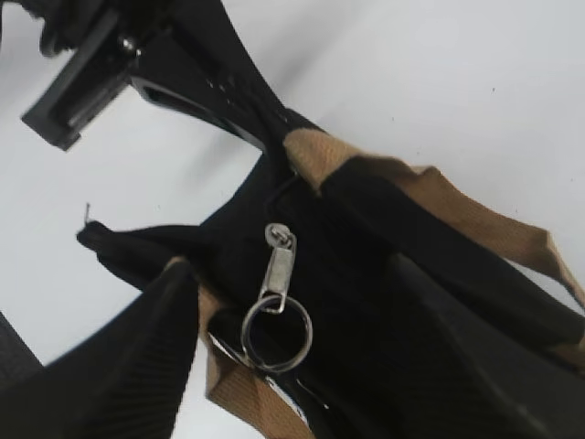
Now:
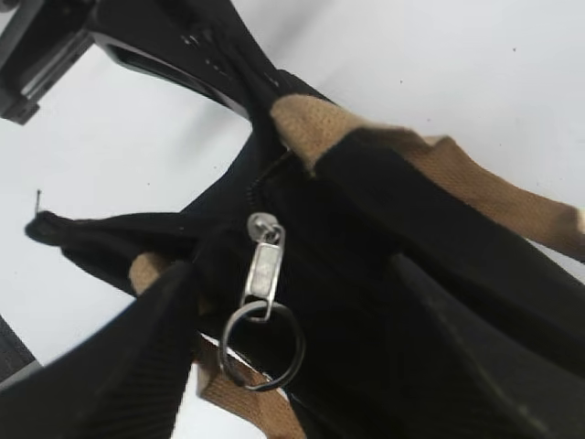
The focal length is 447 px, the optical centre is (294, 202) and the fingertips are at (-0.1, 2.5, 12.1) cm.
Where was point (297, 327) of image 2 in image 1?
[306, 317]
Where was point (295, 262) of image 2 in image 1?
[303, 266]
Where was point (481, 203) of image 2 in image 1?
[463, 226]
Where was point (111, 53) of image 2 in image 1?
[144, 93]
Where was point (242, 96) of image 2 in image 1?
[258, 129]
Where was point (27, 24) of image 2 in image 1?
[79, 68]
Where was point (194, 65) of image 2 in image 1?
[215, 103]
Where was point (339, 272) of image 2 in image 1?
[341, 272]
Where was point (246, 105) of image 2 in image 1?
[261, 137]
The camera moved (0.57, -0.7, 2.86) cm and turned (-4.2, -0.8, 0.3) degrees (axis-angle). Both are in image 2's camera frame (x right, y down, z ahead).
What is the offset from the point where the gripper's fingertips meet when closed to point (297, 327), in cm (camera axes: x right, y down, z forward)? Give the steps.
Match in image 1: (306, 317)
Lens distortion: small
With the camera's turn undone = (306, 317) rotated by (4.2, 0.8, -0.3) degrees = (313, 283)
Disparity in y = 283 - 327 = -44 px
Pixels from centre = 283 - 202 = 81 px
Depth = (focal length * move down - pixels from centre * move ahead) / disparity = (447 * (-0.7) - 81 * 2.86) / (-44) = (-312.9 - 231.66) / (-44) = -544.56 / (-44) = 12.4 cm
Right of the camera = (x - centre x) * depth / focal length = (297 - 294) * 12.4 / 447 = 0.1 cm
Down from the camera = (y - centre y) * depth / focal length = (327 - 202) * 12.4 / 447 = 3.5 cm
Offset = (right, down, depth) - fingertips = (0.1, 3.5, 12.4) - (-0.1, 2.5, 12.1) = (0.2, 1.0, 0.3) cm
Between the fingers? yes
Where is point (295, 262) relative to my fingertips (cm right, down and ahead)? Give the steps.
Match in image 1: (303, 266)
Lens distortion: small
With the camera's turn undone = (303, 266) rotated by (4.2, 0.8, -0.3) degrees = (309, 233)
Disparity in y = 233 - 262 = -29 px
Pixels from centre = 233 - 202 = 31 px
Depth = (focal length * move down - pixels from centre * move ahead) / disparity = (447 * (-0.7) - 31 * 2.86) / (-29) = (-312.9 - 88.66) / (-29) = -401.56 / (-29) = 13.8 cm
Right of the camera = (x - centre x) * depth / focal length = (295 - 294) * 13.8 / 447 = 0.0 cm
Down from the camera = (y - centre y) * depth / focal length = (262 - 202) * 13.8 / 447 = 1.9 cm
Offset = (right, down, depth) - fingertips = (0.0, 1.9, 13.8) - (-0.1, 2.5, 12.1) = (0.1, -0.6, 1.7) cm
Between the fingers? no
